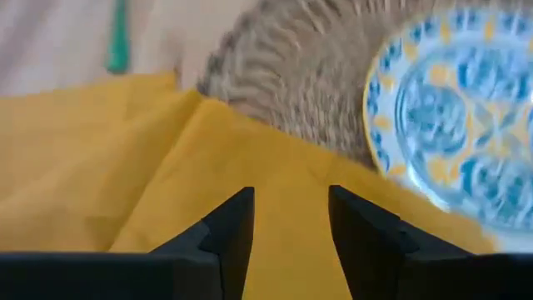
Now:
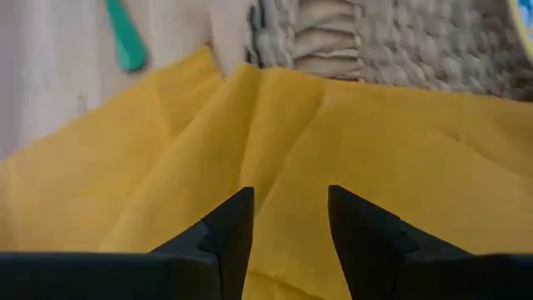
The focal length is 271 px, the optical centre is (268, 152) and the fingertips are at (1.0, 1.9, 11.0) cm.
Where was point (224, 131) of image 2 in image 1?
[161, 131]
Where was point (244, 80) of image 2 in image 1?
[188, 100]
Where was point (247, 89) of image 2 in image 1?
[188, 107]
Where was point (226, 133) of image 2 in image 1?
[162, 134]
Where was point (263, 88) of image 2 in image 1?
[200, 110]
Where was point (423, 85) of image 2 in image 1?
[309, 139]
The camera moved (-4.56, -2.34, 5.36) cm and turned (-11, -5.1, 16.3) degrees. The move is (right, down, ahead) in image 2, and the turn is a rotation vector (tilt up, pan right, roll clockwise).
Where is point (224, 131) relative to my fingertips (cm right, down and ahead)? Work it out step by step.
Match in image 1: (161, 131)
Lens distortion: small
Corrected for the turn = (161, 131) rotated by (11, 5.1, -16.3) degrees = (177, 107)
Parallax in x = 177 - 224 = -47 px
Pixels from centre = 177 - 268 = -91 px
Depth = (focal length · move right - pixels from centre · move ahead) / parallax = (271 · (-4.56) - (-91) · 5.36) / (-47) = (-1235.76 - (-487.76)) / (-47) = -748 / (-47) = 15.9 cm
Right of the camera = (x - centre x) · depth / focal length = (224 - 268) · 15.9 / 271 = -2.6 cm
Down from the camera = (y - centre y) · depth / focal length = (131 - 152) · 15.9 / 271 = -1.2 cm
From the fingertips = (right, down, depth) - fingertips = (-2.6, -1.2, 15.9) - (1.0, 1.9, 11.0) = (-3.6, -3.1, 4.9) cm
Between the fingers? no
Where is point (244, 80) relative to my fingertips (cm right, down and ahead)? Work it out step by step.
Match in image 1: (188, 100)
Lens distortion: small
Corrected for the turn = (188, 100) rotated by (11, 5.1, -16.3) degrees = (191, 68)
Parallax in x = 191 - 244 = -53 px
Pixels from centre = 191 - 268 = -77 px
Depth = (focal length · move right - pixels from centre · move ahead) / parallax = (271 · (-4.56) - (-77) · 5.36) / (-53) = (-1235.76 - (-412.72)) / (-53) = -823.04 / (-53) = 15.5 cm
Right of the camera = (x - centre x) · depth / focal length = (244 - 268) · 15.5 / 271 = -1.4 cm
Down from the camera = (y - centre y) · depth / focal length = (80 - 152) · 15.5 / 271 = -4.1 cm
From the fingertips = (right, down, depth) - fingertips = (-1.4, -4.1, 15.5) - (1.0, 1.9, 11.0) = (-2.4, -6.0, 4.5) cm
Between the fingers? no
